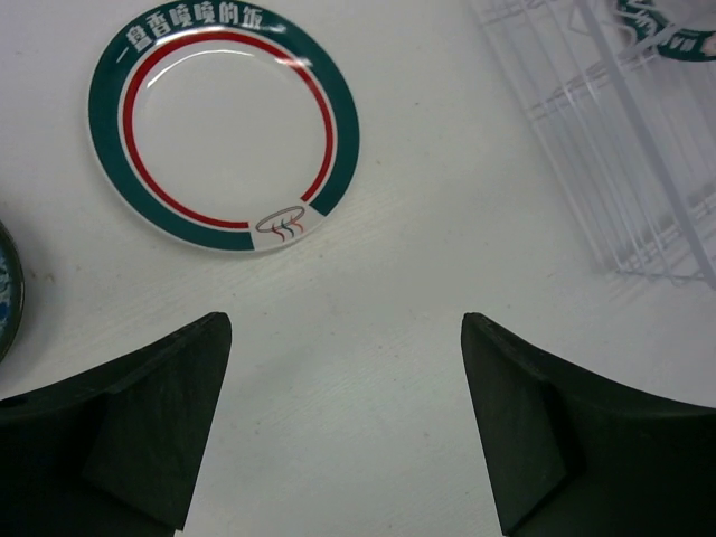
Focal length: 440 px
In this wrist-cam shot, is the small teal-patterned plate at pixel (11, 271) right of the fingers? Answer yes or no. No.
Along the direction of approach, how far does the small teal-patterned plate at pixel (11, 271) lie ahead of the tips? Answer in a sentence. Along where the gripper points, the separation between its tips and the small teal-patterned plate at pixel (11, 271) is 84 millimetres.
